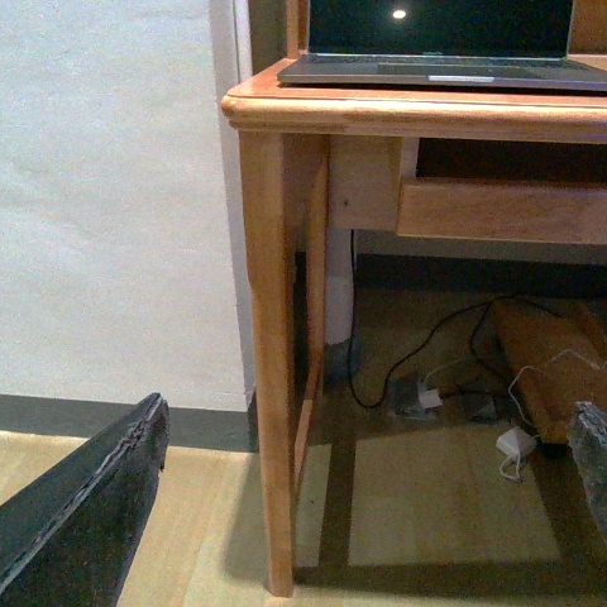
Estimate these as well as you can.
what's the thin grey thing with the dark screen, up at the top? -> an open laptop
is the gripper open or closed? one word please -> open
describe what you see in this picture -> a wooden desk with a laptop on it stands by a white wall, with black and white cables lying on the floor underneath and dark gripper fingers at the sides of the view.
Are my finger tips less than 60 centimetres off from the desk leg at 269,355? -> yes
